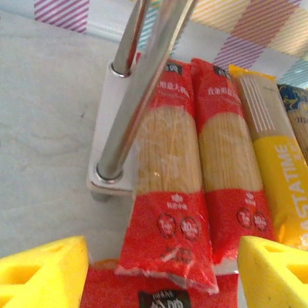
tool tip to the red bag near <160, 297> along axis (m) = 0.065
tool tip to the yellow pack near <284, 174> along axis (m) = 0.198
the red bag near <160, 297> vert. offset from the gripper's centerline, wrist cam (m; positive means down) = 0.123
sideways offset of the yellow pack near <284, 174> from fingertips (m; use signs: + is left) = -0.151
